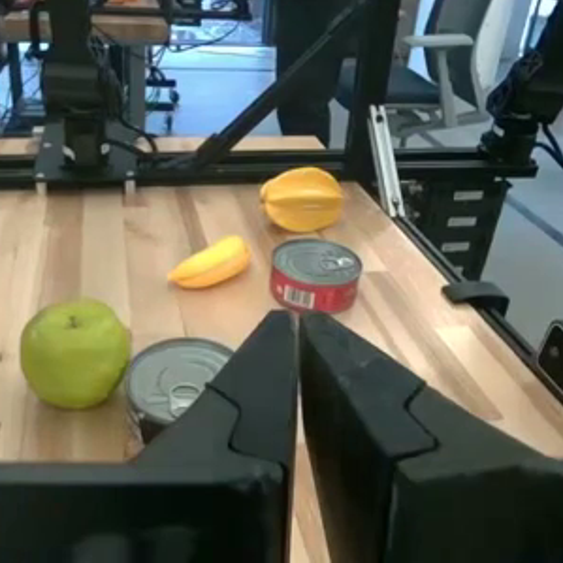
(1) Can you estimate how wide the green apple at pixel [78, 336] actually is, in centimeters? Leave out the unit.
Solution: 7.2
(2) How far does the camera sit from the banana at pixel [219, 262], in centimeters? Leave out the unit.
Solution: 57.6
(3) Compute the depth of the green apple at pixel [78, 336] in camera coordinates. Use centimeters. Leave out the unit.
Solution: 40.6
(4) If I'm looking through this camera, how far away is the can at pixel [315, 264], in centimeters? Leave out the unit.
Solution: 56.5
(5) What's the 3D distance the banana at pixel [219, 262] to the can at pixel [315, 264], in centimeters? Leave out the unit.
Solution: 9.0
